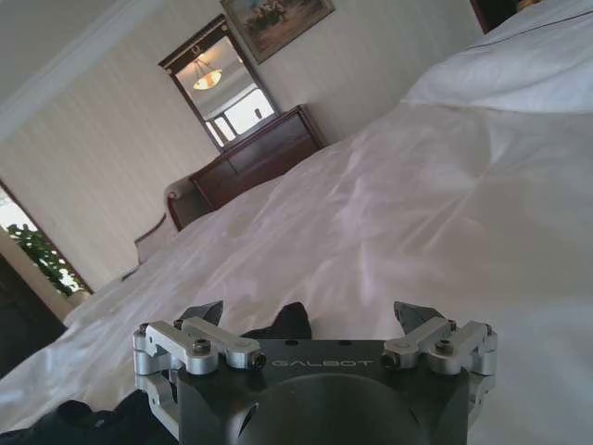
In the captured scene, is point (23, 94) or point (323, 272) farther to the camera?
point (23, 94)

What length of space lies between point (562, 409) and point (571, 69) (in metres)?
0.438

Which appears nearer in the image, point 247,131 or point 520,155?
point 520,155

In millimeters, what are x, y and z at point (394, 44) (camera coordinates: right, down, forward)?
(850, -1518, 3024)

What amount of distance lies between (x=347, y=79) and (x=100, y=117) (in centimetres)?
240.2

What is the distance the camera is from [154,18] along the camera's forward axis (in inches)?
125.06

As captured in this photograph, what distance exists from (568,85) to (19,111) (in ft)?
14.653

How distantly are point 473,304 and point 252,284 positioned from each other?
33.4cm

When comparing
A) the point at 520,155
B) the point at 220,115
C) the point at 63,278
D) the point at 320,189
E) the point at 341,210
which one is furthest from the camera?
the point at 63,278

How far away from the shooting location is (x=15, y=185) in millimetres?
3876

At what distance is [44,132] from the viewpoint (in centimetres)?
364.3

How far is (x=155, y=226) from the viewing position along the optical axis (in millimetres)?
3823

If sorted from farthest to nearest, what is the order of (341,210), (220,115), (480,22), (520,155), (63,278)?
(63,278)
(220,115)
(480,22)
(341,210)
(520,155)

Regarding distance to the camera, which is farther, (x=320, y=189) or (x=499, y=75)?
(x=320, y=189)

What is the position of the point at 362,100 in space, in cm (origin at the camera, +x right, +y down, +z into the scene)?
(61.8, -110.8, 320.1)

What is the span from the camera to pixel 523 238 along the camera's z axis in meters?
0.236

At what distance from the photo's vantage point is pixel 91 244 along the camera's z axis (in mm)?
4005

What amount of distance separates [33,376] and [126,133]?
3.286 metres

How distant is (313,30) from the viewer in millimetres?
3063

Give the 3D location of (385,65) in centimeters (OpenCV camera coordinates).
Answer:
(79.4, -137.1, 308.4)

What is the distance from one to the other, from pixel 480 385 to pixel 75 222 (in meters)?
4.524

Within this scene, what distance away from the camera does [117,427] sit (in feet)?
1.111

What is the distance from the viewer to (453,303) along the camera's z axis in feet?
0.734
